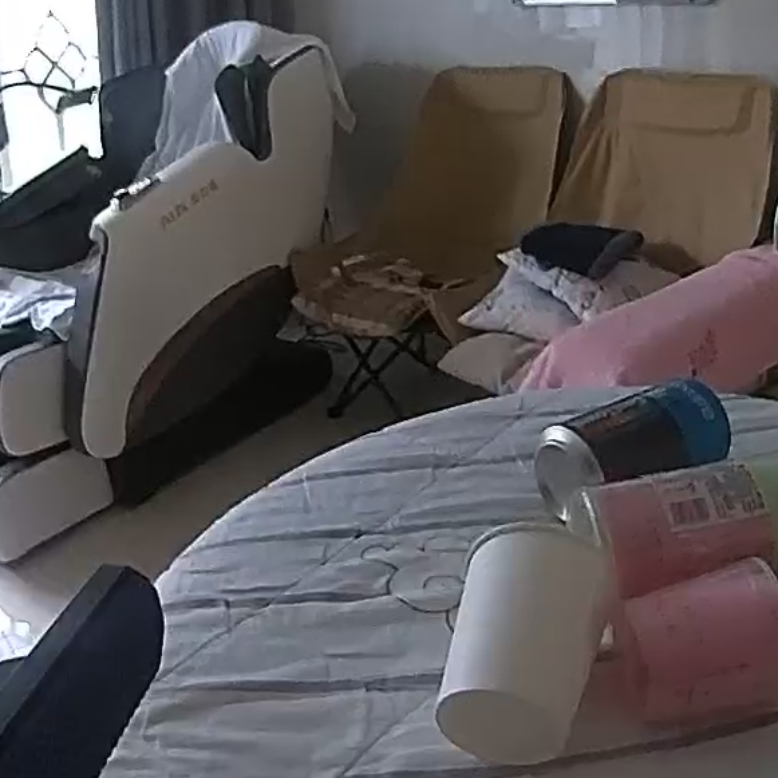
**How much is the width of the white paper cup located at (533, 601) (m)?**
About 0.056 metres

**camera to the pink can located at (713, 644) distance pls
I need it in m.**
About 0.296 metres

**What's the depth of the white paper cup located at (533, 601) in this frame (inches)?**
About 12.4 inches

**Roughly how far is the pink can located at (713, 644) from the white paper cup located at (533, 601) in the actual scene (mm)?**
About 73 millimetres

